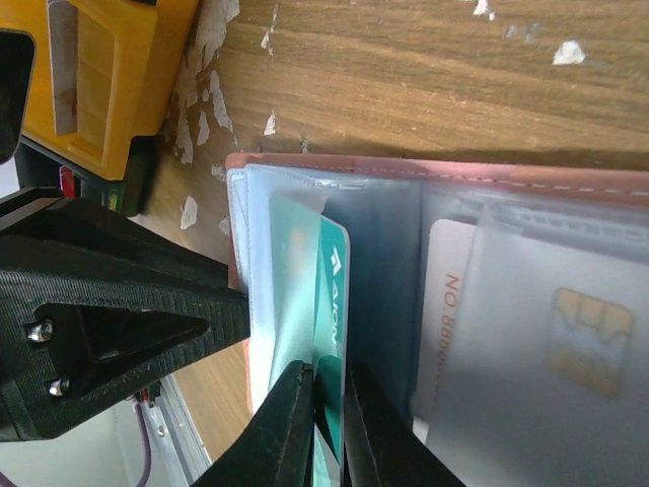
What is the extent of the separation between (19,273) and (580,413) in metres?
0.132

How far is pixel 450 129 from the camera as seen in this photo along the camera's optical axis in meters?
0.074

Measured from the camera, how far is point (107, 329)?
0.152 m

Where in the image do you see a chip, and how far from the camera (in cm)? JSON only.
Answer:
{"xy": [583, 340], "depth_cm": 5.9}

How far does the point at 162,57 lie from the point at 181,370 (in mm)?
207

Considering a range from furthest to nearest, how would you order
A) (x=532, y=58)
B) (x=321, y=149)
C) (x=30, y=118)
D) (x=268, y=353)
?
(x=30, y=118), (x=268, y=353), (x=321, y=149), (x=532, y=58)

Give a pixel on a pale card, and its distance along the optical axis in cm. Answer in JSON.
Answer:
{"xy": [446, 316], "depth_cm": 7.8}

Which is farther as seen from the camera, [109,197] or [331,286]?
[109,197]

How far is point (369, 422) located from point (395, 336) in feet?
0.097

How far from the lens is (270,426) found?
6.3 centimetres

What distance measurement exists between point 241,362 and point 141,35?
0.137 meters

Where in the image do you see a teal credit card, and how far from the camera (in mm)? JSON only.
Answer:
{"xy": [330, 289], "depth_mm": 86}

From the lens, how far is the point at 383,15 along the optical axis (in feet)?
0.274

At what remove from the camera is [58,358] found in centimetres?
12.4

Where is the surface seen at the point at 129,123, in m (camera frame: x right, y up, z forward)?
(-0.093, 0.057, 0.185)

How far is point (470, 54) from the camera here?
69 millimetres

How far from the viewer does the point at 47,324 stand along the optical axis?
118mm

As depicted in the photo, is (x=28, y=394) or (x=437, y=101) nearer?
(x=437, y=101)

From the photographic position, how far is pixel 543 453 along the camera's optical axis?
6.7 cm

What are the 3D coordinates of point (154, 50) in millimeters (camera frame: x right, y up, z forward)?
(-76, 86, 174)
